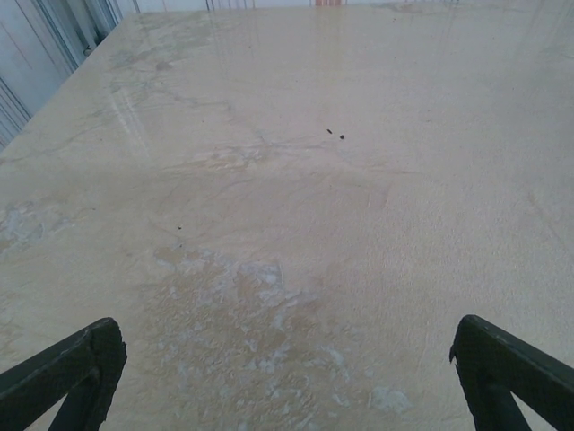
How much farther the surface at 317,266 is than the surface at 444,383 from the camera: 4.0 centimeters.
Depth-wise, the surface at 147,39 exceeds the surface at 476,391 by 29.4 centimeters.
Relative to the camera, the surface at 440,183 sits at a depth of 21.2 centimeters.
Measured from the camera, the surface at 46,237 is 20.9 centimeters away.
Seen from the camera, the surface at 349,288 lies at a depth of 17.3 centimeters.
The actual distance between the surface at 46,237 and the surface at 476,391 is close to 23.0 centimeters.
